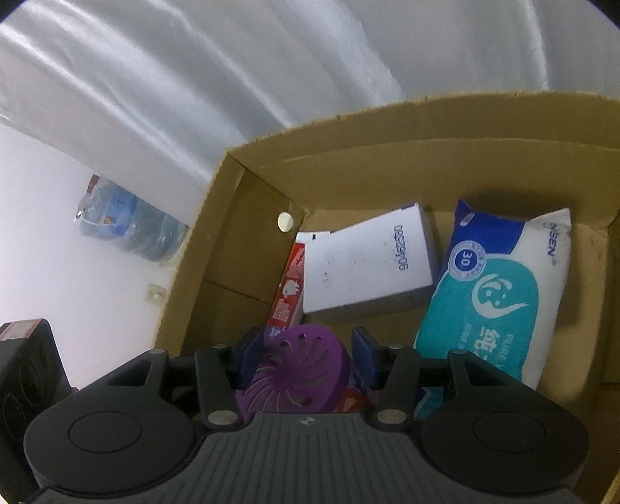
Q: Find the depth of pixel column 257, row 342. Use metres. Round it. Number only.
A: 0.12
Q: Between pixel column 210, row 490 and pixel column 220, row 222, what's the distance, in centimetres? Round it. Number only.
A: 22
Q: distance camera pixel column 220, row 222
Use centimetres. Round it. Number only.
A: 23
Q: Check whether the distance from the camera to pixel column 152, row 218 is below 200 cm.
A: Yes
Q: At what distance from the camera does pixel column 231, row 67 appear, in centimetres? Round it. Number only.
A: 34
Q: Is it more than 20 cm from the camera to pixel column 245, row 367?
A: No
